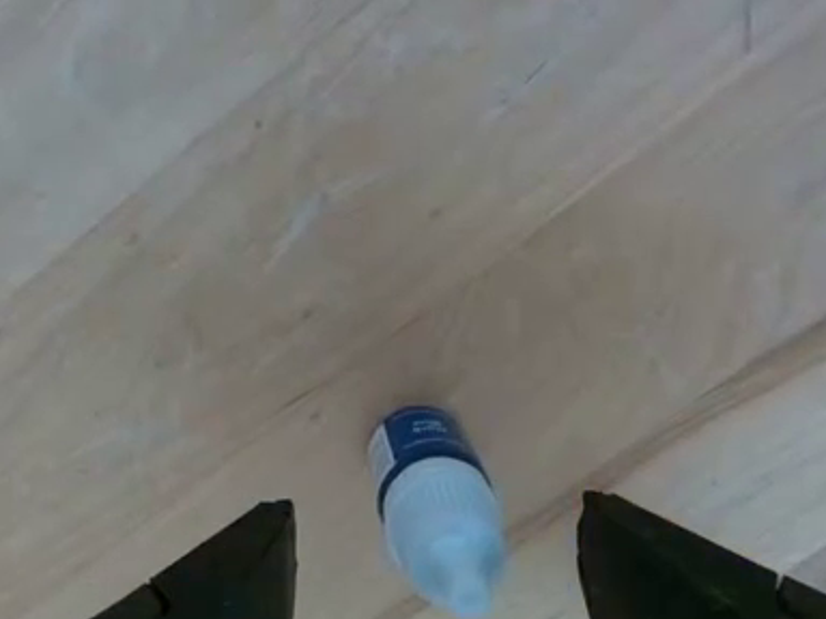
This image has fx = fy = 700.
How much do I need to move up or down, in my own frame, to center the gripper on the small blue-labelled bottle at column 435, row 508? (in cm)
Approximately 0.5 centimetres up.
